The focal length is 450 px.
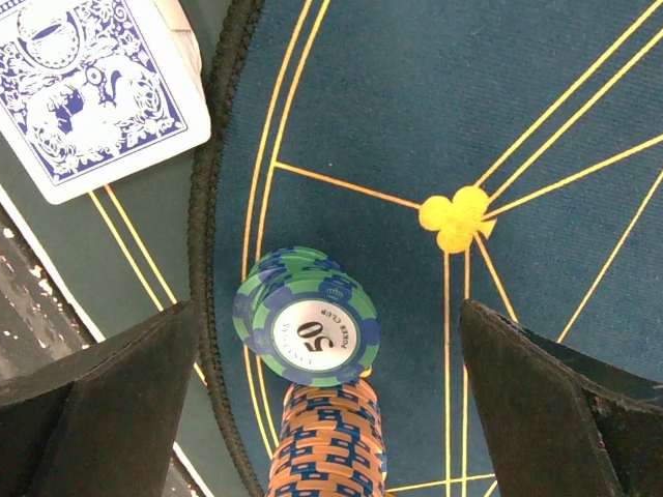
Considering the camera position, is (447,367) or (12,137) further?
(447,367)

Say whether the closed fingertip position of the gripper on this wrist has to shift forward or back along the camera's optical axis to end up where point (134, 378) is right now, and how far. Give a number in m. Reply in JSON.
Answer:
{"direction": "back", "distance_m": 0.050}

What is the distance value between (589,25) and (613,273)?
0.08 metres

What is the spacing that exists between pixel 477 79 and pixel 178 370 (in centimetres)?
12.0

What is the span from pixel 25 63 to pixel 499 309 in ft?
0.56

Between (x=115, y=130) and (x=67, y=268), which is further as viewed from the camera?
(x=67, y=268)

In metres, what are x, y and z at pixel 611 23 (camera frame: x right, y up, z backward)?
(0.077, 0.062, -0.123)

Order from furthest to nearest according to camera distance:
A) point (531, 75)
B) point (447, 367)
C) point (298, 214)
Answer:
point (447, 367) → point (298, 214) → point (531, 75)

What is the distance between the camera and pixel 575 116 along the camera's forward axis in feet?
0.44

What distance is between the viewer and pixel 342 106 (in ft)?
0.46

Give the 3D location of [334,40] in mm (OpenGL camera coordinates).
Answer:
(1, 61, -132)

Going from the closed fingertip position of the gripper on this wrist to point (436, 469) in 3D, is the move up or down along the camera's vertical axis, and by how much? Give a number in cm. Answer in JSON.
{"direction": "down", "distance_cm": 7.1}

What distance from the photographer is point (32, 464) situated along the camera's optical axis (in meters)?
0.06

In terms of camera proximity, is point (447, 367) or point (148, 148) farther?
point (447, 367)

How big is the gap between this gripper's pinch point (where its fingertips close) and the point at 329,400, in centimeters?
3.6

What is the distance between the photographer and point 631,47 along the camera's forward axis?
12.5 centimetres

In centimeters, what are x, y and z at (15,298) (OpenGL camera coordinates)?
(-13.3, -2.1, -18.7)

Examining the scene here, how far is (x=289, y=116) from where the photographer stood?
0.468 feet

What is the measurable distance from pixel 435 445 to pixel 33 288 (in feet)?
0.60

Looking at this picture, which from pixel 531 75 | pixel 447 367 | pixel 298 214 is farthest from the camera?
pixel 447 367

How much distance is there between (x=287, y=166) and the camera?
149 millimetres

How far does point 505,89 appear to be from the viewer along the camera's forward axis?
133mm

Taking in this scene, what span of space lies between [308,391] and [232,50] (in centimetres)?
12.4

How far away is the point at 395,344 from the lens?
17.4cm

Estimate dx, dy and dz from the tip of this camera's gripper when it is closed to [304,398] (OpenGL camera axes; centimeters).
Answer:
(-0.9, -3.0, -2.6)

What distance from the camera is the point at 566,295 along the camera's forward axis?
15.8 cm

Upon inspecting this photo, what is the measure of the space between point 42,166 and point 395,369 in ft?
0.47
